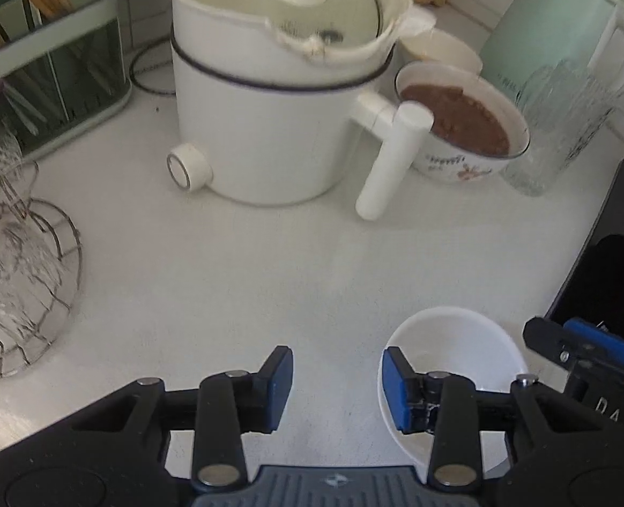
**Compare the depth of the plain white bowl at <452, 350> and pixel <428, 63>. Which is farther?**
pixel <428, 63>

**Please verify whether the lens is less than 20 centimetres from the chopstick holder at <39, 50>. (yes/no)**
No

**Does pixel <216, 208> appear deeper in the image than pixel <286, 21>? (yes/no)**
Yes

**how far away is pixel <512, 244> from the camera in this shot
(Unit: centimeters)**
38

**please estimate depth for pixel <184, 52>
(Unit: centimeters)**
24

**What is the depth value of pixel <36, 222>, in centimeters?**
29

